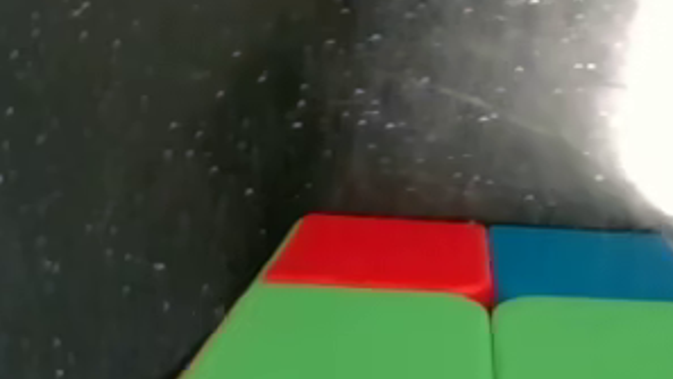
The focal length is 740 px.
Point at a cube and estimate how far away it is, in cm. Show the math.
Position in the image: (345, 250)
Edges: (287, 244), (490, 265)
Size in the image = √((490 − 287)² + (265 − 244)²) = 204 px
Real size ≈ 2.5 cm
Depth = focal length × real size / size in the image = 740 × 2.5 / 204 = 9.1 cm
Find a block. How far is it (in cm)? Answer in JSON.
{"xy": [551, 259], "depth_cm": 9.1}
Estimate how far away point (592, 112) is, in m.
0.10
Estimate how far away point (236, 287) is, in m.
0.10
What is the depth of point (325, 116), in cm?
10.0
